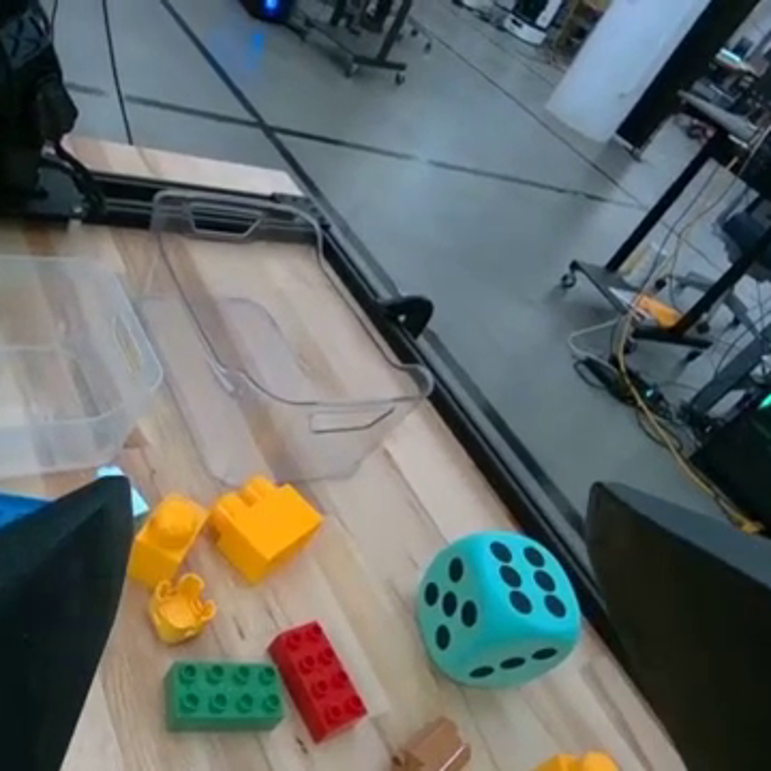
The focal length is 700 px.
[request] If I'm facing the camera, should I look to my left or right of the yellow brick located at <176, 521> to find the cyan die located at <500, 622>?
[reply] left
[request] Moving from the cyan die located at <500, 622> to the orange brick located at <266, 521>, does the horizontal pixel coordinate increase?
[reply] no
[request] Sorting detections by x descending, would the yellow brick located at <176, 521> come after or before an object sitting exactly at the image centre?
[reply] after
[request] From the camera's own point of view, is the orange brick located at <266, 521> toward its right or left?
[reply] left
